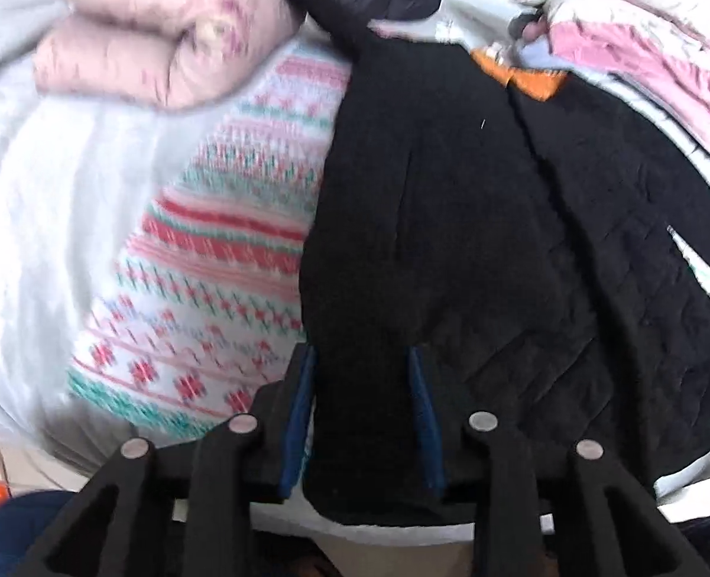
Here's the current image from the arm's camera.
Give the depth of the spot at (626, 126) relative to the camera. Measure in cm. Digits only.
47.6

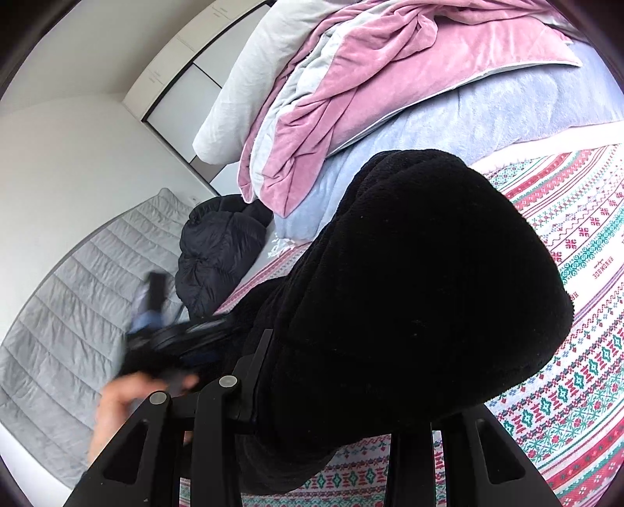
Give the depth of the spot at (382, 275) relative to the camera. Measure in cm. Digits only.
6.0

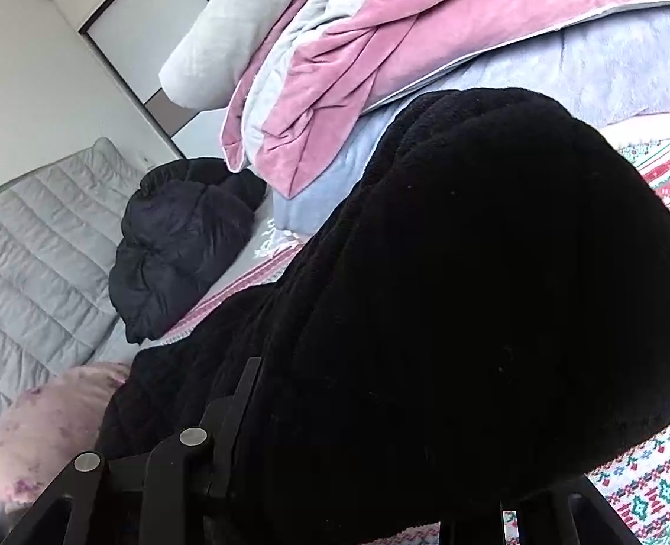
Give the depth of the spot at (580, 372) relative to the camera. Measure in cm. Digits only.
4.8

